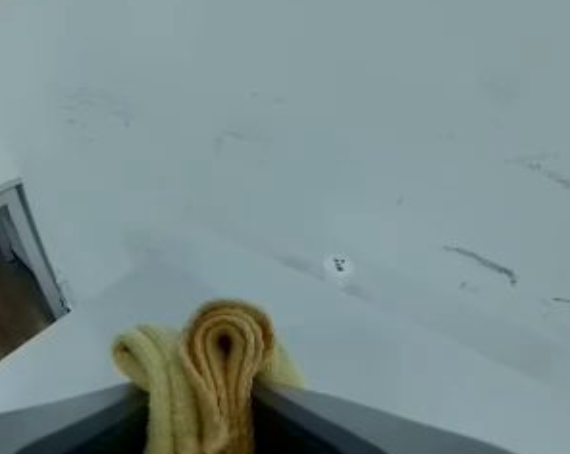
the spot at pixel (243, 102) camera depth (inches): 12.2
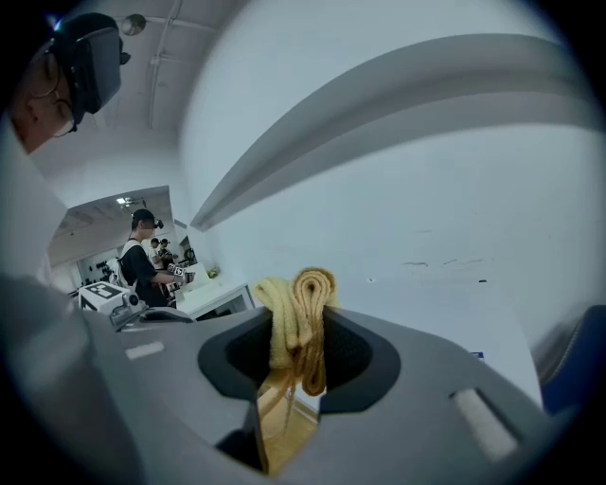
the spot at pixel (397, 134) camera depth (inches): 12.0
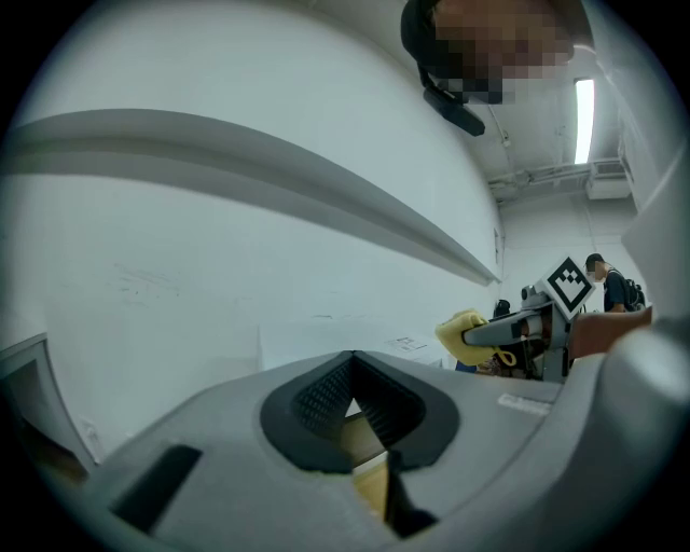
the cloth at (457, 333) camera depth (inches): 7.9
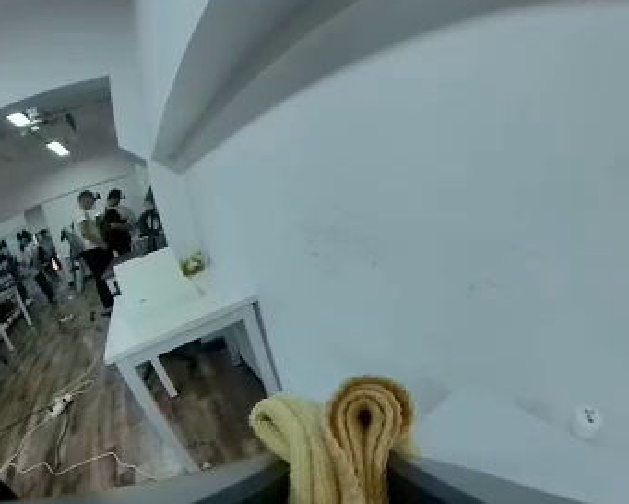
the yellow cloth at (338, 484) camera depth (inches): 2.7
